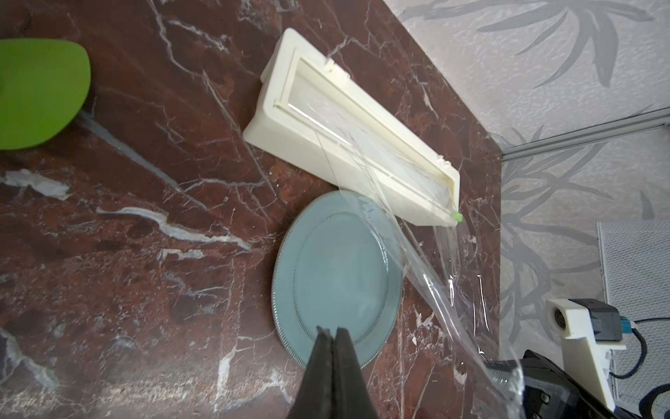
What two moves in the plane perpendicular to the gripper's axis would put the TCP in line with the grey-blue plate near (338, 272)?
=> Right: 7 millimeters and down: 127 millimeters.
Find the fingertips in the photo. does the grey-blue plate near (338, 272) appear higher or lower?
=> Higher.
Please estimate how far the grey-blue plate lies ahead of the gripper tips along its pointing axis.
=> ~183 millimeters.
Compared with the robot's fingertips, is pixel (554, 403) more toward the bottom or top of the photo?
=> Bottom.
